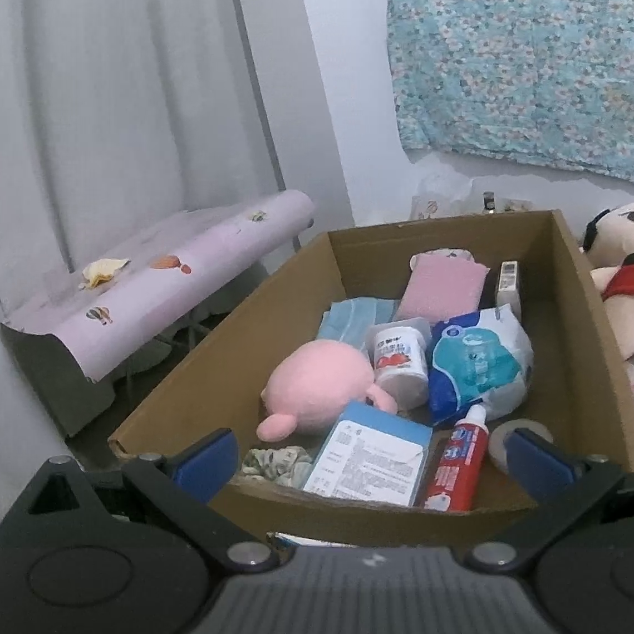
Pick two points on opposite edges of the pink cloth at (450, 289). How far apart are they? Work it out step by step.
Actual span: about 7.8 cm
Endpoints: (409, 279), (481, 298)
Span in the image = sqrt((481 - 409)^2 + (298 - 279)^2) = 74 px
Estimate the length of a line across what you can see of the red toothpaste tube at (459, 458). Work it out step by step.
Actual span: about 2.8 cm
Endpoints: (442, 454), (482, 464)
Span in the image = sqrt((482 - 442)^2 + (464 - 454)^2) = 41 px
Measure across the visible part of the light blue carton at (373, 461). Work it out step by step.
Actual span: about 6.9 cm
Endpoints: (323, 443), (421, 479)
Span in the image = sqrt((421 - 323)^2 + (479 - 443)^2) = 104 px
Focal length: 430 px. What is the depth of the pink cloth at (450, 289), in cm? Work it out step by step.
Distance = focal length * actual span / span in the image = 430 * 7.8 / 74 = 45.3 cm
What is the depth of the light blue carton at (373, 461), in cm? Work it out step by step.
Distance = focal length * actual span / span in the image = 430 * 6.9 / 104 = 28.5 cm
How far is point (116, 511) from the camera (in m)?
0.09
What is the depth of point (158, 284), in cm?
74.2
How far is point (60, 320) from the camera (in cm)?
64.6
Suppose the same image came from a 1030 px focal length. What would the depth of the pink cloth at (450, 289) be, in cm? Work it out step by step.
Distance = focal length * actual span / span in the image = 1030 * 7.8 / 74 = 108.6 cm
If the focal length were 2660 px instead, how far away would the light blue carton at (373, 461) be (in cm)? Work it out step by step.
Distance = focal length * actual span / span in the image = 2660 * 6.9 / 104 = 176.5 cm
